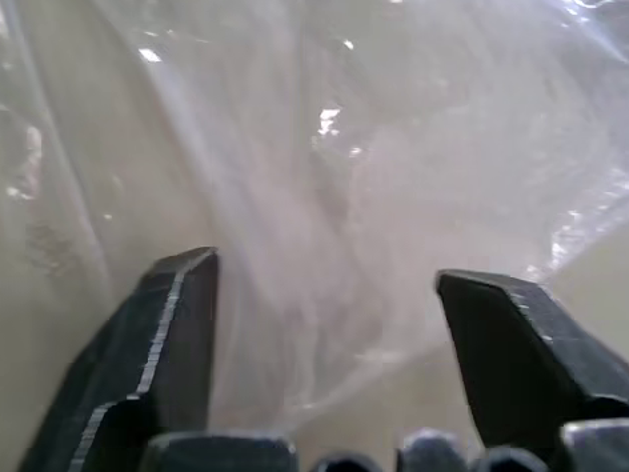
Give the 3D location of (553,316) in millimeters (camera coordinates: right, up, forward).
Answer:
(34, -12, 75)

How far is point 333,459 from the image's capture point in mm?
60

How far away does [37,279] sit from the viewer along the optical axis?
10.1 centimetres

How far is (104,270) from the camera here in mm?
107

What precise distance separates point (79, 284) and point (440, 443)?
0.254 feet

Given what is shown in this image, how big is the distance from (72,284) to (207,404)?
0.042 metres

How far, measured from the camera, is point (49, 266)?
10.3cm

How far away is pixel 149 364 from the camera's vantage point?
6.3cm

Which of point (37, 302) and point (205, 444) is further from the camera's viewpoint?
point (37, 302)

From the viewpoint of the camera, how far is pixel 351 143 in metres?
0.139

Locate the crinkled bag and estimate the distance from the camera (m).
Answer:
(337,175), 0.134 m

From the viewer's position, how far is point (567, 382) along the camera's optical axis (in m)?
0.065

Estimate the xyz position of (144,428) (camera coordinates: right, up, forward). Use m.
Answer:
(-0.021, -0.024, 0.062)

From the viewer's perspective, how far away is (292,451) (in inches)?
2.33
